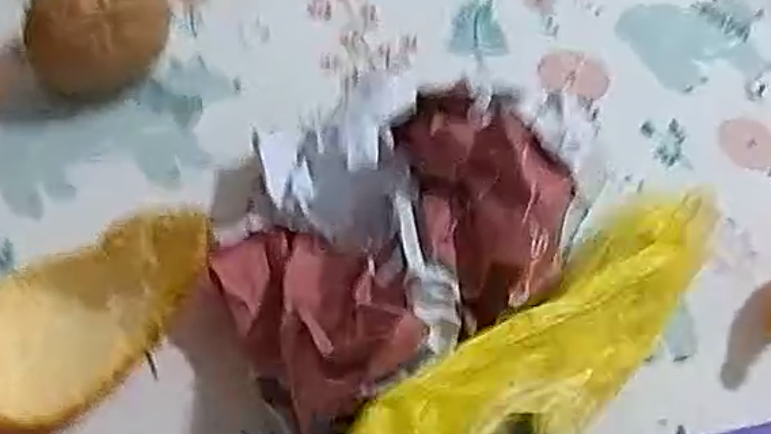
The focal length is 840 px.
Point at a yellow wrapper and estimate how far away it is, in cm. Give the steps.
Location: (558, 358)
Endpoints: (490, 328), (581, 433)
Apparent span = √((581 − 490)² + (433 − 328)²) = 139 px
Actual span ≈ 2.3 cm
Distance = focal length × actual span / apparent span = 840 × 2.3 / 139 = 13.9 cm
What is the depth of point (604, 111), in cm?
23.2
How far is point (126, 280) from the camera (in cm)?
15.3
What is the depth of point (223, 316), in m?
0.17
